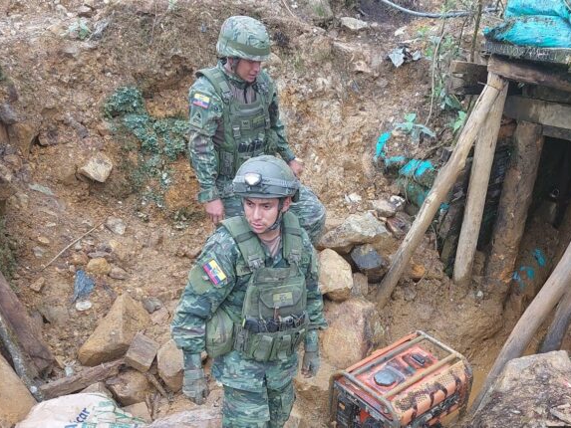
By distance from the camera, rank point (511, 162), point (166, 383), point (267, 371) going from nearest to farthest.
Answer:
point (267, 371) → point (166, 383) → point (511, 162)

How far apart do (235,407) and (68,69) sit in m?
4.06

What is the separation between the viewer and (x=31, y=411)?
11.1ft

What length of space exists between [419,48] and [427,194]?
2103mm

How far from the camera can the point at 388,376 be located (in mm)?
3646

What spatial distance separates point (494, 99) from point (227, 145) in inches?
93.8

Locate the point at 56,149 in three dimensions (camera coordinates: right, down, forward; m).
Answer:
(-2.16, -0.61, 5.40)

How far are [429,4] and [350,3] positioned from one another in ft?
3.55

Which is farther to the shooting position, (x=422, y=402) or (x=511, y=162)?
(x=511, y=162)

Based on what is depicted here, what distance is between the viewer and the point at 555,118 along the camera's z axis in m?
4.91

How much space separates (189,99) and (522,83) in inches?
118

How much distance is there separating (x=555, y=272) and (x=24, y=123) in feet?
15.4

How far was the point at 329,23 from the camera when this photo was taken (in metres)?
7.03

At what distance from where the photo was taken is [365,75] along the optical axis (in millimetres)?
6648

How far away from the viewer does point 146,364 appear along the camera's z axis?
4.11 metres

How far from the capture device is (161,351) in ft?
13.7

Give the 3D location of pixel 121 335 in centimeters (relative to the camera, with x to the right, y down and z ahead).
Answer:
(-121, 90, 420)

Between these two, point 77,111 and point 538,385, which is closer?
point 538,385

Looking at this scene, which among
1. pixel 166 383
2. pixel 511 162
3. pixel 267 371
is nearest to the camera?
pixel 267 371

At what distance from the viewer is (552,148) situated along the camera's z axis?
20.4 ft

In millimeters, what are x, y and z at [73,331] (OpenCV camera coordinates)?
(-1632, 911, 4395)

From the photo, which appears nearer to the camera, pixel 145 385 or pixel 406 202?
pixel 145 385

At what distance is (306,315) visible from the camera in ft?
10.2
